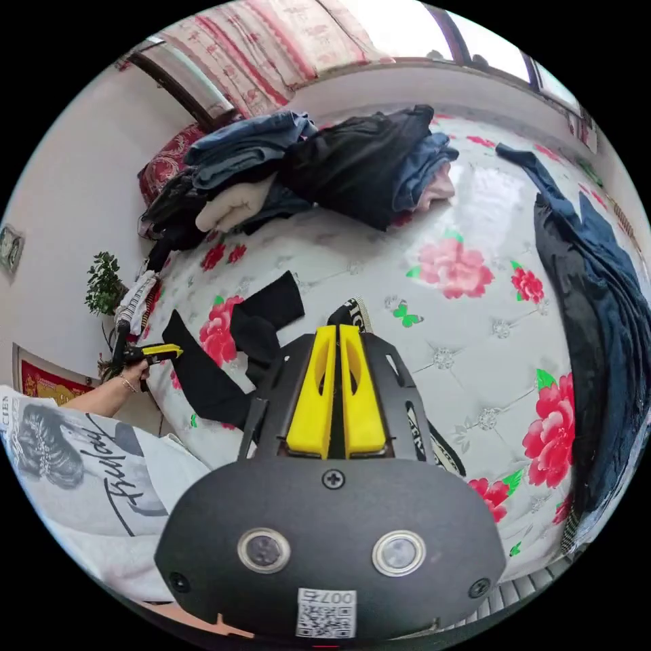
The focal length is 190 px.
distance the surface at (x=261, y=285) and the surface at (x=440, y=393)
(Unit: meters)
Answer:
0.509 metres.
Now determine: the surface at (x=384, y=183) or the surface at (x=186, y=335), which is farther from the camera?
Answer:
The surface at (x=186, y=335).
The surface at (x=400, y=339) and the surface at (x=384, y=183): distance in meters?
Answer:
0.330 metres.
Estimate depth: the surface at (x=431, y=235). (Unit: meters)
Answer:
0.378 metres.
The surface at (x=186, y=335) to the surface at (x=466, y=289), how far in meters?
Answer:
0.841 metres.
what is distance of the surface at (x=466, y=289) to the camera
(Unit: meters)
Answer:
0.317 metres.
